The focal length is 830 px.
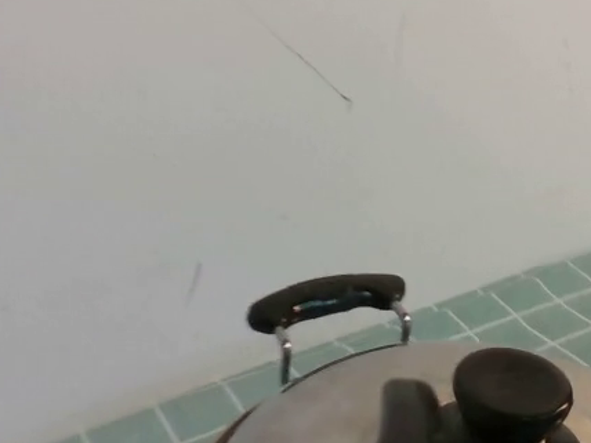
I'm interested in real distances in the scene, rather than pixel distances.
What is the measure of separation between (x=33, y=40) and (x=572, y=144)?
44.2cm

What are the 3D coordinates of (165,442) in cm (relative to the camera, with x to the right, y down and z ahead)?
(-8.8, 15.0, 56.6)

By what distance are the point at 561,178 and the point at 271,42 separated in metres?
0.316

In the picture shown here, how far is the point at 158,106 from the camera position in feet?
1.618

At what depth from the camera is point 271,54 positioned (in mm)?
513

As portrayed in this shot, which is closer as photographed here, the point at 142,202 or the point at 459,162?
the point at 142,202

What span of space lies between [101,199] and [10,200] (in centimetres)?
5.2

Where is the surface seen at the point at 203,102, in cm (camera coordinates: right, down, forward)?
(-5.5, -7.2, 50.6)

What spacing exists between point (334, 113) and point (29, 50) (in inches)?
7.92

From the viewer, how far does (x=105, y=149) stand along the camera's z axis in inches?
19.28

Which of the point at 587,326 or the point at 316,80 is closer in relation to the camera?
the point at 316,80

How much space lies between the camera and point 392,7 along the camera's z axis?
0.540m

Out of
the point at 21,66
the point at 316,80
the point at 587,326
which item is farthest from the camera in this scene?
the point at 587,326

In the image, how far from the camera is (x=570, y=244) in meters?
0.752

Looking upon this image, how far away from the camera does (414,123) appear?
0.594m

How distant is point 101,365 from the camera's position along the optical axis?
561mm

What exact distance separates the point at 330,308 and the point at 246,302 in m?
0.193

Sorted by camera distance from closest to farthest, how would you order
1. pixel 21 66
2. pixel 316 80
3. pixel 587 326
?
1. pixel 21 66
2. pixel 316 80
3. pixel 587 326

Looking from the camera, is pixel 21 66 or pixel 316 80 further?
pixel 316 80

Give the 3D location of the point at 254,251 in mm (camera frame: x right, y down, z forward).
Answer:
(-28, 21, 578)

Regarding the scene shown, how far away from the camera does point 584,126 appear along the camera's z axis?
0.686 m

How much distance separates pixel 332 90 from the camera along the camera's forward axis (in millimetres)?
547

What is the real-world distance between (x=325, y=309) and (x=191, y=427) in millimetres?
214
